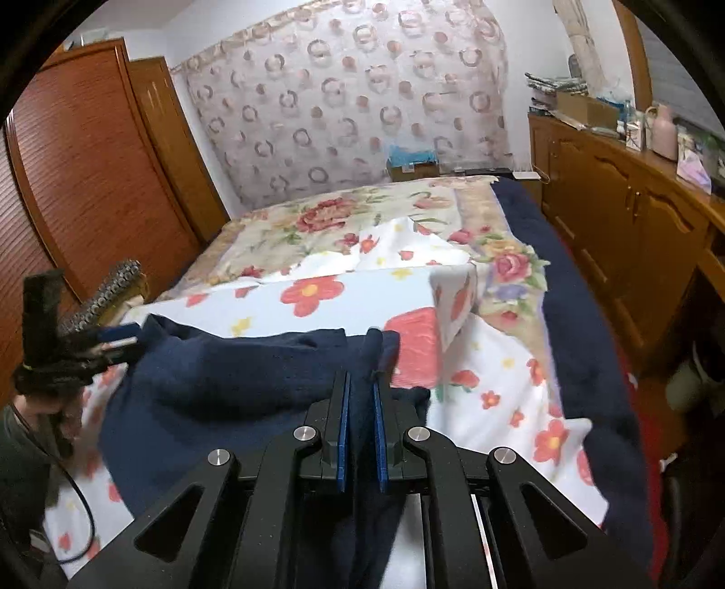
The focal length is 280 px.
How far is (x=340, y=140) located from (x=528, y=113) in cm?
133.5

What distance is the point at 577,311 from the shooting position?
20.54 inches

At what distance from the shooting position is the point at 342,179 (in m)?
1.922

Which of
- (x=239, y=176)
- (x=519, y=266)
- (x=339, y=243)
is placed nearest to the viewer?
(x=519, y=266)

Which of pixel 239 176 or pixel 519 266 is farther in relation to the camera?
pixel 239 176

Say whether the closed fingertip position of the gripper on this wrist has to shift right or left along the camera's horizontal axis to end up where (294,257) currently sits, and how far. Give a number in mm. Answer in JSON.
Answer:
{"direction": "left", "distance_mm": 232}

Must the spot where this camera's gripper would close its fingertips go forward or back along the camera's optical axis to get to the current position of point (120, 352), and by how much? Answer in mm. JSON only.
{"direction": "forward", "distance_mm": 77}

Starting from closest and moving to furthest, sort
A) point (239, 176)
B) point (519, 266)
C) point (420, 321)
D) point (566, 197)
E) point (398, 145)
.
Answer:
point (420, 321), point (519, 266), point (566, 197), point (398, 145), point (239, 176)

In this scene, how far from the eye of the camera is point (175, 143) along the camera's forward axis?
104.8 centimetres

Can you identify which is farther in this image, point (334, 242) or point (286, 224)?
point (286, 224)

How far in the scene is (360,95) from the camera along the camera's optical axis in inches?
57.39

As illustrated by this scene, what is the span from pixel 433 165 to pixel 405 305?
1557 mm

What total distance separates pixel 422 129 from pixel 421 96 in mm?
241

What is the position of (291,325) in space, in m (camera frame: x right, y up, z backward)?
(-0.083, -0.019, -0.335)

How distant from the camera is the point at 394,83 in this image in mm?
1367

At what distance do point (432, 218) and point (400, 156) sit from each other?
99.7cm

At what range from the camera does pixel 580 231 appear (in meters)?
1.070

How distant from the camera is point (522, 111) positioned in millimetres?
1290

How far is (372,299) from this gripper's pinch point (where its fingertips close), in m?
0.209

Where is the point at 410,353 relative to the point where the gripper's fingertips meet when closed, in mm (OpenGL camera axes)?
(47, -5, -132)

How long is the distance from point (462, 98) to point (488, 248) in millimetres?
1348

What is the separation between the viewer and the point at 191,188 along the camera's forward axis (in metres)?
1.236

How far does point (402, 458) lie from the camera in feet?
0.240

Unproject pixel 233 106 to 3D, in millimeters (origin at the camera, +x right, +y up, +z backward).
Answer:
(-936, 1503, -1520)

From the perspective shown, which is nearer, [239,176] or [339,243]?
[339,243]

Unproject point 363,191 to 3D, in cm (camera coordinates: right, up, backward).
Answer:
(1.8, 56.8, -127.5)

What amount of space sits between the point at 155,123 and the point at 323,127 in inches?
44.68
